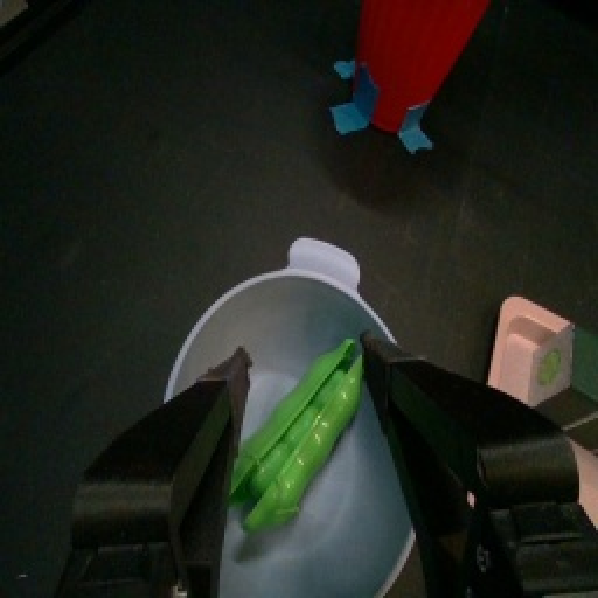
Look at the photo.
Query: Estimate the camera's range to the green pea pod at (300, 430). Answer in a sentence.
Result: That's 17.2 centimeters.
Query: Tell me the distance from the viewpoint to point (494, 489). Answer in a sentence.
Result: It's roughly 7.1 centimeters from the lens.
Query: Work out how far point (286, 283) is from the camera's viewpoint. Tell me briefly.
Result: Looks like 18.0 centimeters.
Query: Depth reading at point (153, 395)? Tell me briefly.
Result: 19.9 centimeters.
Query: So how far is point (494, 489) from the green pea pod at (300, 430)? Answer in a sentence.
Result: They're about 11.0 centimeters apart.
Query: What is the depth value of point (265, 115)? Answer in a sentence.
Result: That's 27.9 centimeters.
